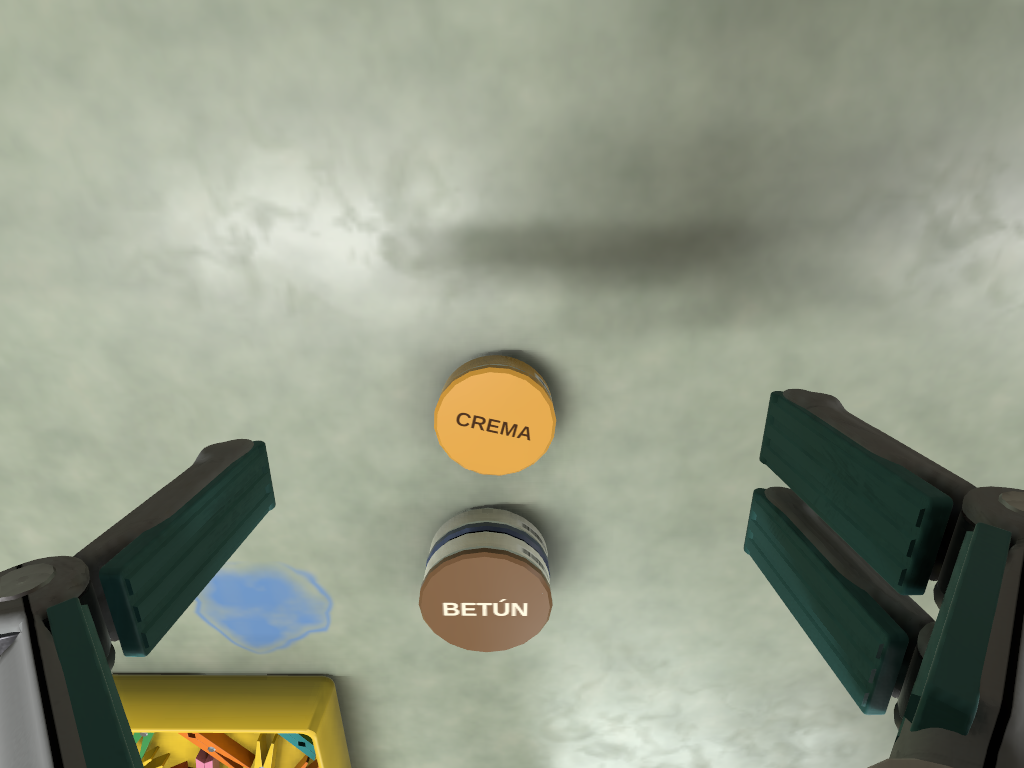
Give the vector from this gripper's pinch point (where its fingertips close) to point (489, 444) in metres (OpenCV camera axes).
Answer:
(-0.012, 0.009, 0.134)

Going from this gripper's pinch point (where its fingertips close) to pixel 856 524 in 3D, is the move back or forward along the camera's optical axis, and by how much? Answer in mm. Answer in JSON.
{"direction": "back", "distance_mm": 37}

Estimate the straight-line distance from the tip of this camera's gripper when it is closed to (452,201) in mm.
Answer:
154

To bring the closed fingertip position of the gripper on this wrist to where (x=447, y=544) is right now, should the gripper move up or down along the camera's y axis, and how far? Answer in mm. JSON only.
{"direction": "down", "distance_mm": 67}

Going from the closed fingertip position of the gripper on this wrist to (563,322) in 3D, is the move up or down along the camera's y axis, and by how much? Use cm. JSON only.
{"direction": "up", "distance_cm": 5.3}

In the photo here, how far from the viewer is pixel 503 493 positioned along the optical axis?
30.3cm

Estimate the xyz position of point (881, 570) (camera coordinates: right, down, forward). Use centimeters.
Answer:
(6.2, 3.1, 8.6)

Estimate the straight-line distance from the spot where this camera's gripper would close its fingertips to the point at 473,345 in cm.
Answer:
14.4

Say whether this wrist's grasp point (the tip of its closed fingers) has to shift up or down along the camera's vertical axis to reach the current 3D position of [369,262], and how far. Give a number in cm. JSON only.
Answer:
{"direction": "up", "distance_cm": 8.1}

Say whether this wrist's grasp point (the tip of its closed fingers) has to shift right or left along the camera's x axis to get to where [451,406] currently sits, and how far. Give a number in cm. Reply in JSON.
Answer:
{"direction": "left", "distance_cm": 3.0}

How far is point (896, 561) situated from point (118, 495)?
370mm

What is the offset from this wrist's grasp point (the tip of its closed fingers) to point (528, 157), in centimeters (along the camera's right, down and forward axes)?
(0.7, -12.3, 10.1)

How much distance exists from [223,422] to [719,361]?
0.270 metres

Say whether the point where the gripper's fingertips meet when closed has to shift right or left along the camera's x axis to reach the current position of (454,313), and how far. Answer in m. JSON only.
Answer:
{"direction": "left", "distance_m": 0.029}

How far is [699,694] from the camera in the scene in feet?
1.224

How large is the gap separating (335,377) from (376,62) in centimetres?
14.8

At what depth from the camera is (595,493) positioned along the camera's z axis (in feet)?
0.992

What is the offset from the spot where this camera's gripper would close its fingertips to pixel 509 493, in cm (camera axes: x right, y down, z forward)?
(-0.2, 4.2, 17.4)

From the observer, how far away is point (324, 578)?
33.0cm

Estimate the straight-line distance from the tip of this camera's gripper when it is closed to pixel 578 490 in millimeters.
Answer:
182
